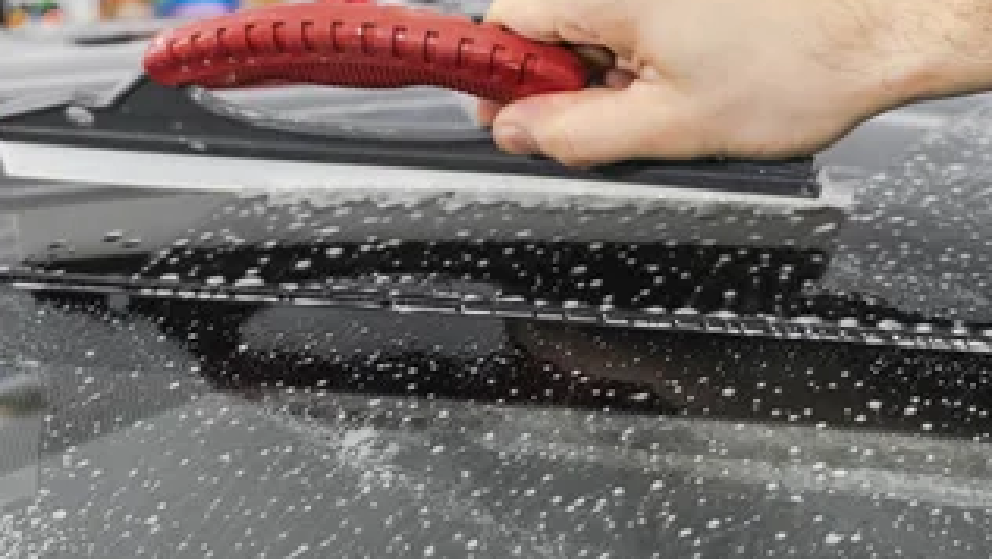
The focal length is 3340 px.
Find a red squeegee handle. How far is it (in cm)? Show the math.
Position in the image: (362, 51)
Edge pixels: (149, 45), (591, 64)
Size in pixels = sqrt((591 - 149)^2 + (64 - 45)^2) = 442 px
Real size ≈ 16.1 cm
Distance from the camera = focal length * real size / size in pixels = 3340 * 16.1 / 442 = 121.7 cm
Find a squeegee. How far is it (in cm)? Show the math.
Position in the image: (328, 155)
Edge pixels: (1, 111), (817, 174)
Size in pixels = sqrt((817 - 1)^2 + (174 - 111)^2) = 818 px
Real size ≈ 29.7 cm
Distance from the camera = focal length * real size / size in pixels = 3340 * 29.7 / 818 = 121.3 cm
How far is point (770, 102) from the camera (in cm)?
126.3
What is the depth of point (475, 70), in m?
1.230
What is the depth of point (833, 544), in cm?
101.3
